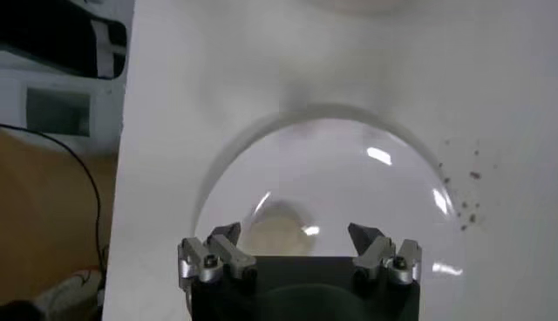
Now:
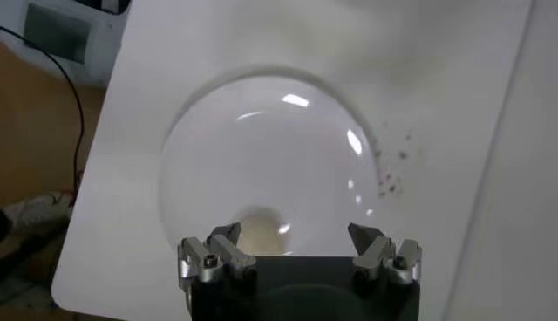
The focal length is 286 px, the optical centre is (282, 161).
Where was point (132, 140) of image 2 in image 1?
[156, 230]
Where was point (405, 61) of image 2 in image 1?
[452, 65]
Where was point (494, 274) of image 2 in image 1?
out of view
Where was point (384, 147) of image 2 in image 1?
[452, 170]
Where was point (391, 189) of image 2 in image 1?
[472, 219]
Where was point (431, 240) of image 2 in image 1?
[535, 270]
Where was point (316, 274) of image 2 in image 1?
on the gripper
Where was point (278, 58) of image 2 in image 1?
[305, 95]
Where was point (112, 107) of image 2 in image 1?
[126, 196]
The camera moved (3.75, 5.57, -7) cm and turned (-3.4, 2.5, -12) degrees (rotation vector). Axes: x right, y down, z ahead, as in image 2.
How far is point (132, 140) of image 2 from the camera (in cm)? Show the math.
Match in image 1: (156, 230)
Lens distortion: small
With the camera's turn undone = (156, 230) rotated by (3.4, -2.5, 12) degrees = (132, 184)
Parallax in y = 184 - 140 = 44 px
Pixels from centre = 184 - 161 = 23 px
Depth = (focal length * move down - pixels from centre * move ahead) / parallax = (286 * 5.57 - 23 * (-7)) / 44 = (1593.02 - (-161)) / 44 = 1754.02 / 44 = 39.9 cm
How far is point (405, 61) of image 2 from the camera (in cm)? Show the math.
Match in image 1: (452, 65)
Lens distortion: small
With the camera's turn undone = (452, 65) rotated by (3.4, -2.5, 12) degrees = (456, 85)
Parallax in x = 456 - 405 = 51 px
Pixels from centre = 456 - 282 = 174 px
Depth = (focal length * move right - pixels from centre * move ahead) / parallax = (286 * 3.75 - 174 * (-7)) / 51 = (1072.5 - (-1218)) / 51 = 2290.5 / 51 = 44.9 cm
